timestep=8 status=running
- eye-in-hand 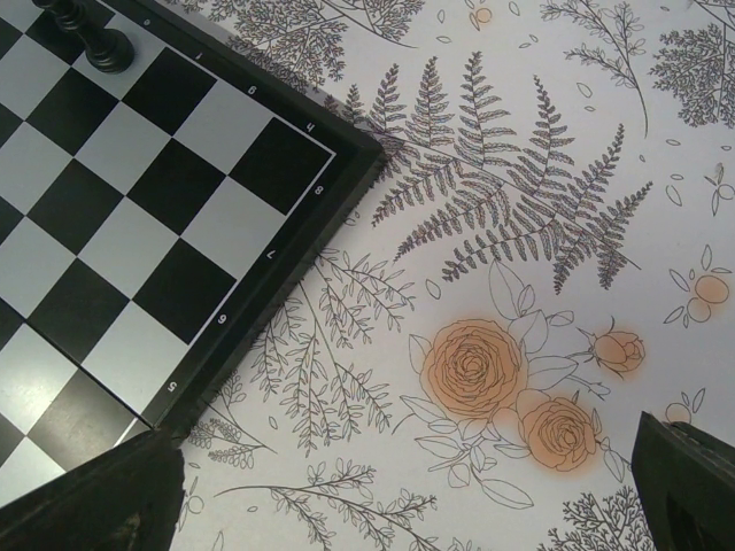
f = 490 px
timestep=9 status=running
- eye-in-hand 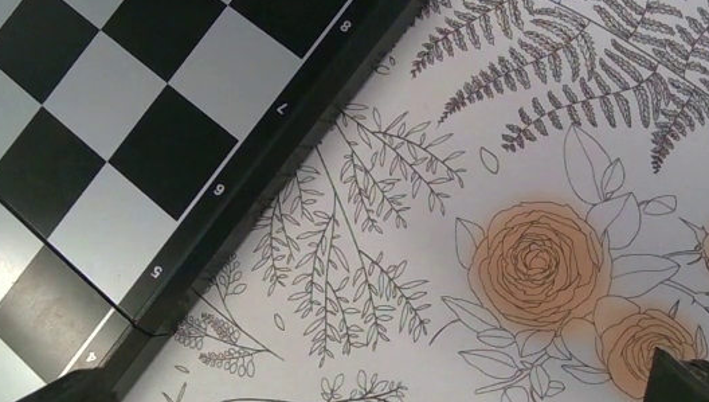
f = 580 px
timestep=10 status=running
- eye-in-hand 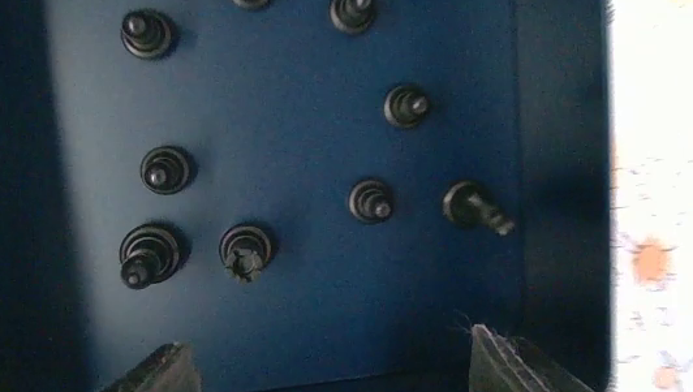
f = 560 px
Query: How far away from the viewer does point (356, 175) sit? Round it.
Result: 0.19 meters.
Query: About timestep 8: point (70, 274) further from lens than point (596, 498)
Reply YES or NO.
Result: YES.
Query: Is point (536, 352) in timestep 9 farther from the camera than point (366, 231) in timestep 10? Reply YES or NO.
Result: NO.
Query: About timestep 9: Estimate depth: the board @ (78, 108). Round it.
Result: 0.19 meters.
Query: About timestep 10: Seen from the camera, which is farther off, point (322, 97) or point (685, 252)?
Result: Point (685, 252).
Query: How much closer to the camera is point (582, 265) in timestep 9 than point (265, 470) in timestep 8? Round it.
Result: 0.03 meters.
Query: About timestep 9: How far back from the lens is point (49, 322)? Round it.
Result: 0.18 meters.
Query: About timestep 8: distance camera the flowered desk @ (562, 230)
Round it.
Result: 0.20 meters.
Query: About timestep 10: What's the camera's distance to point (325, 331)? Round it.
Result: 0.20 meters.
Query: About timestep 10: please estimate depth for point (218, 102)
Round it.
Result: 0.18 meters.
